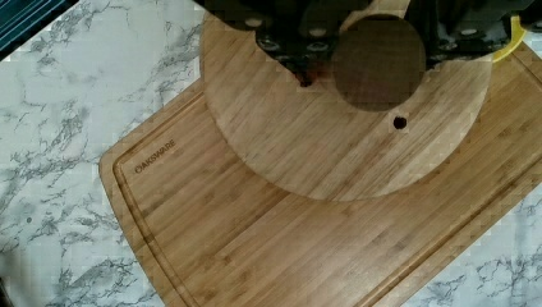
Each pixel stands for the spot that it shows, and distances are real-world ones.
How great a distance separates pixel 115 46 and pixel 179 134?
6.17 inches

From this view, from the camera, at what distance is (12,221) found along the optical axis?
0.432 meters

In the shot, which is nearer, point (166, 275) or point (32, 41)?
point (166, 275)

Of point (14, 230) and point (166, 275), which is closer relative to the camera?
point (166, 275)

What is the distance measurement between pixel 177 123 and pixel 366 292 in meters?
0.248

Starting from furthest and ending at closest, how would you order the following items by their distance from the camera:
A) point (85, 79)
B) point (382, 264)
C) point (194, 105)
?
point (85, 79) > point (194, 105) > point (382, 264)

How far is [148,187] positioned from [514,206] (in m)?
0.348

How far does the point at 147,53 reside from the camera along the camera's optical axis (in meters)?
0.467

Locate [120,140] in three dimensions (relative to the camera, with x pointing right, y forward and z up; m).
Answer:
(-0.172, 0.436, 0.010)

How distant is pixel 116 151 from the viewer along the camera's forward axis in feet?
1.353

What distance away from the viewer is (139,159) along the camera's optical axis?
407 millimetres

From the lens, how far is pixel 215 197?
386 millimetres

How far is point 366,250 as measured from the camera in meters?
0.361

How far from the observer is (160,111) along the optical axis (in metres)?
0.425

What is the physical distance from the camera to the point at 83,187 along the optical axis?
42.8cm

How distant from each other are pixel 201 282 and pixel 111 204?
121 millimetres

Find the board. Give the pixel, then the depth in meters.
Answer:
(256,243), 0.370 meters

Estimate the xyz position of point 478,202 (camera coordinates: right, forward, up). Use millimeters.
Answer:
(186, 366, -49)

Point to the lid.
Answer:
(345, 140)
